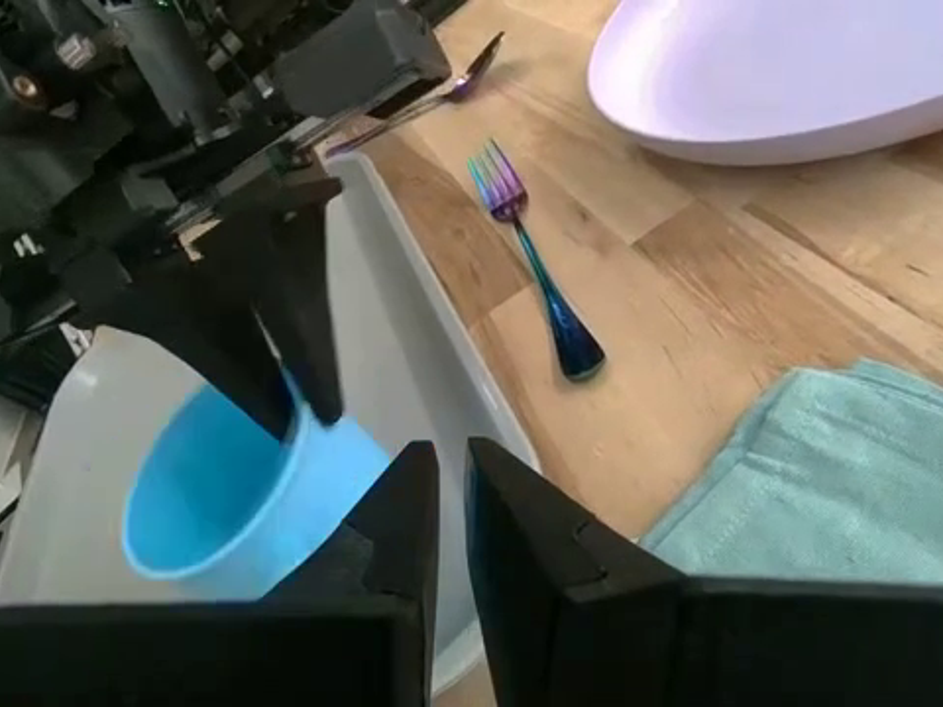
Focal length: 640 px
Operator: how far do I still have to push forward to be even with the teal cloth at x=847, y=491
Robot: About 6.1 cm.
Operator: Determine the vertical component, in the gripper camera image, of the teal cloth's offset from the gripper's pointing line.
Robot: Down 4.5 cm.
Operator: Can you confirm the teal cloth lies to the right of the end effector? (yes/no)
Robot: Yes.
